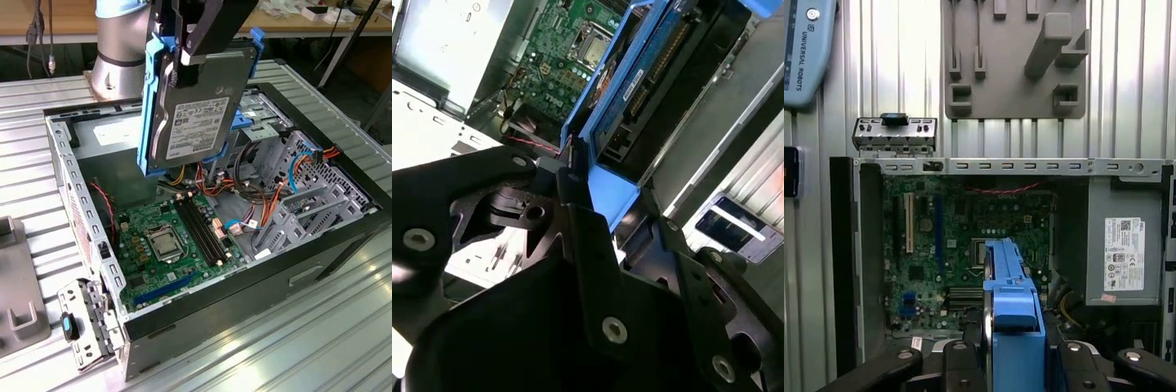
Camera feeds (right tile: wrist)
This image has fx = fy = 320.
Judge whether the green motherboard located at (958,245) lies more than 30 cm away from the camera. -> yep
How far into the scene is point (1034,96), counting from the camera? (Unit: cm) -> Maybe 47.7 cm.
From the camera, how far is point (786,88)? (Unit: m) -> 0.448 m, roughly.
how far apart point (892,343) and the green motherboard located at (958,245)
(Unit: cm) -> Roughly 18.1 cm in a straight line.
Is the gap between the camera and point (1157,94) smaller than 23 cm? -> nope
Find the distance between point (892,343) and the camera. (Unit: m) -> It's roughly 0.483 m from the lens.
